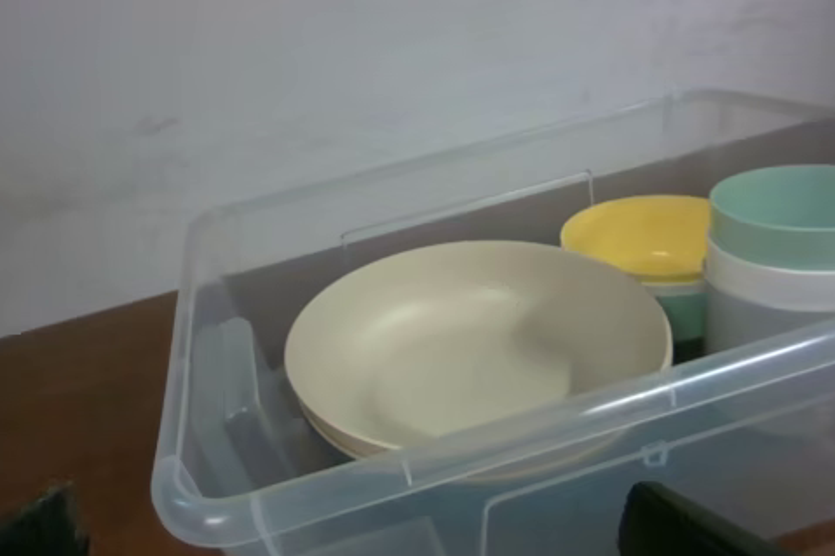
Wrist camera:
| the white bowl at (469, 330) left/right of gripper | right |
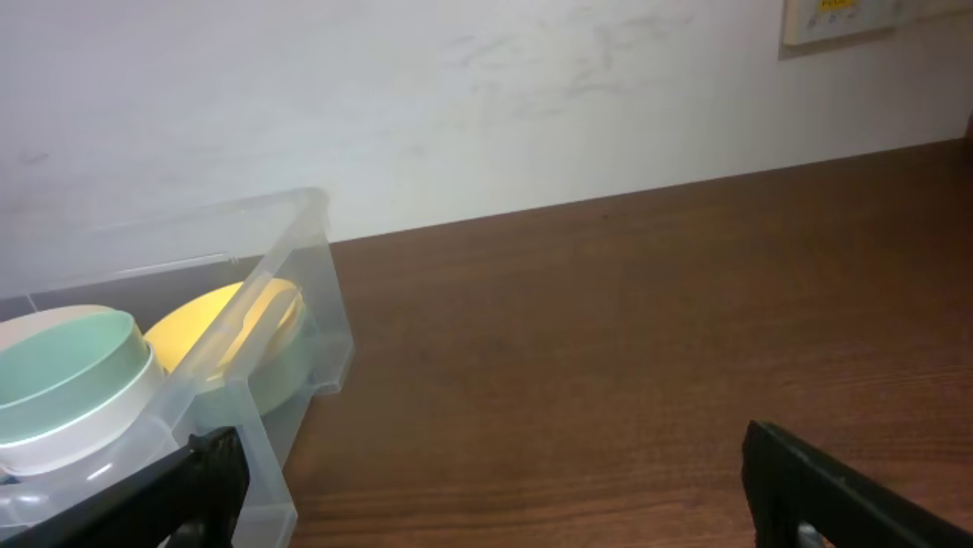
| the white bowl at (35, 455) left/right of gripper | left |
